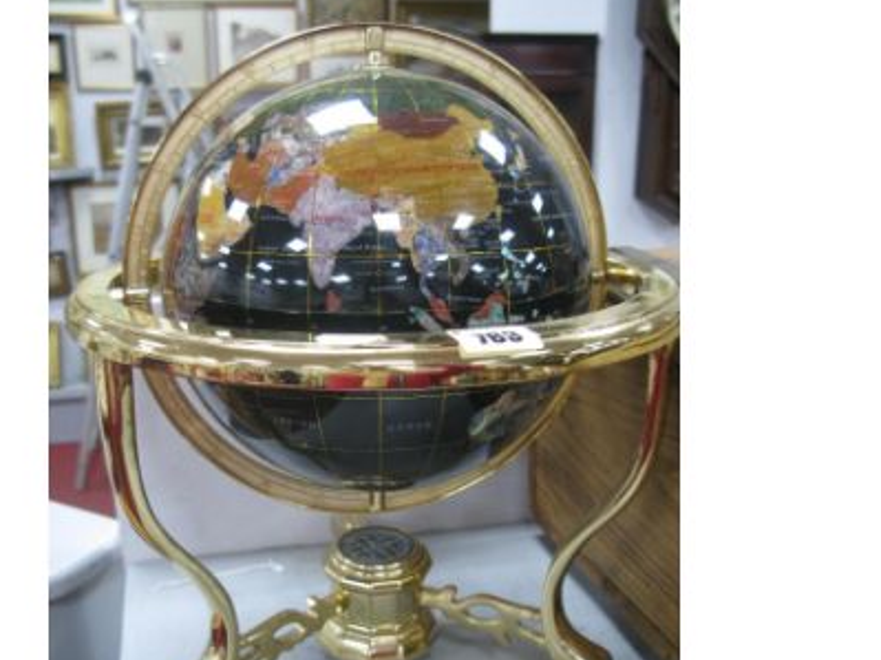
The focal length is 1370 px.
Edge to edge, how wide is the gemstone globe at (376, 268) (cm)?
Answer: 30.6 centimeters
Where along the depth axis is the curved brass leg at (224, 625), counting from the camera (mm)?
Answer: 1093 millimeters
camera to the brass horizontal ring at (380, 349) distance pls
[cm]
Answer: 90.6 centimeters
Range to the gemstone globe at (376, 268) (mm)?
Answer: 963 millimeters
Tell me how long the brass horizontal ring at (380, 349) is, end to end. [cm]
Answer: 40.3 centimeters
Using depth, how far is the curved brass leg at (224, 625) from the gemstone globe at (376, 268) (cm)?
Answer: 32.6 centimeters
